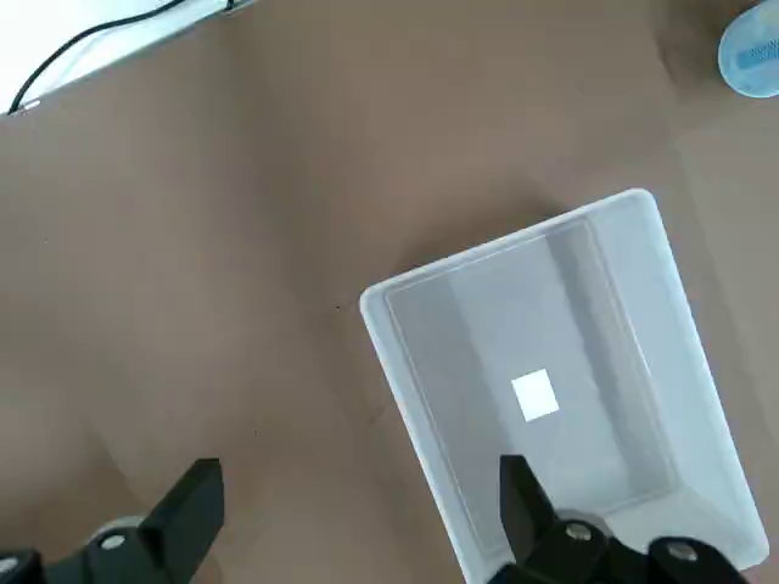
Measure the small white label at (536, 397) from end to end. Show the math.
Physical size ≈ 4.6 cm
Edges: (527, 373), (543, 415)
Size in pixels = √((543 − 527)² + (415 − 373)²) = 45 px
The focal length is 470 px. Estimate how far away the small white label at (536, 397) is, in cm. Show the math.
Distance = focal length × physical size ÷ size in pixels = 470 × 4.6 ÷ 45 = 48.0 cm
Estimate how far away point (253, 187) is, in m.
0.461
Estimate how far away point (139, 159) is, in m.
0.461
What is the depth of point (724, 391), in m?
0.468
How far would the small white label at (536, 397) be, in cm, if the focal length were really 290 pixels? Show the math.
Distance = focal length × physical size ÷ size in pixels = 290 × 4.6 ÷ 45 = 29.6 cm
